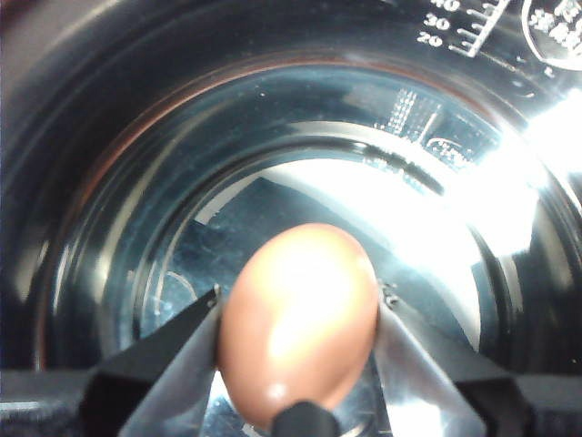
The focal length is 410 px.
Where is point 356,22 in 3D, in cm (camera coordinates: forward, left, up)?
(11.3, -1.6, 5.3)

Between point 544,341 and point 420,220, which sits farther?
point 420,220

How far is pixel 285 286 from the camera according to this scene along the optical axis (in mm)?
103

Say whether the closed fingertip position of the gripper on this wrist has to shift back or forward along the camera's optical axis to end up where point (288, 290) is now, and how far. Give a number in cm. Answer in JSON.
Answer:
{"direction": "back", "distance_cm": 3.2}

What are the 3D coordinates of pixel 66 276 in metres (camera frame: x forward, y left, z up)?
(0.131, 0.073, -0.019)

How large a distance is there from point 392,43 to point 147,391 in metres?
0.107

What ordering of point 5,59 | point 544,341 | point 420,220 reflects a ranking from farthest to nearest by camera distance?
point 420,220, point 544,341, point 5,59

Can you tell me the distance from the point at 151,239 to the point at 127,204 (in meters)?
0.019

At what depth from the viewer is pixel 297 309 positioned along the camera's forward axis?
9.9 centimetres

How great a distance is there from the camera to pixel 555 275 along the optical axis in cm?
13.5

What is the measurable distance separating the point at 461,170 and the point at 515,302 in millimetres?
52

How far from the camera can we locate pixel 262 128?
0.149 metres

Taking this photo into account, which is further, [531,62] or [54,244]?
[54,244]

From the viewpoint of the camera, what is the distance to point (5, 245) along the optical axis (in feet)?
0.352

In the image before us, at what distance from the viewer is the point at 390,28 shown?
0.368 ft

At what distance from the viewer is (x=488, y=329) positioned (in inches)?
6.13

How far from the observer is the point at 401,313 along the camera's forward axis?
0.367ft

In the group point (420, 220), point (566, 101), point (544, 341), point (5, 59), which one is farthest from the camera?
point (420, 220)

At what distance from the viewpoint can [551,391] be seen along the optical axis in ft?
0.212

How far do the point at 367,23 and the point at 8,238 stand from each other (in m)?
0.111

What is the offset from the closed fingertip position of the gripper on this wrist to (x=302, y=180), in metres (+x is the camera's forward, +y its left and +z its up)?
(0.035, -0.002, 0.041)

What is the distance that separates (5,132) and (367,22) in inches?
3.68

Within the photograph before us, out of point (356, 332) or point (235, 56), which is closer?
point (356, 332)

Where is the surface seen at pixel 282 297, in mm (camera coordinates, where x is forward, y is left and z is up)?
(101, 4, -20)

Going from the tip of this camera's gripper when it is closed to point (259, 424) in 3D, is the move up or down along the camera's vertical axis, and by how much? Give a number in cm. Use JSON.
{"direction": "down", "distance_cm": 2.4}

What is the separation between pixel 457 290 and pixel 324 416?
0.098 metres

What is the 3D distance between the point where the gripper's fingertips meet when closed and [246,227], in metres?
0.045
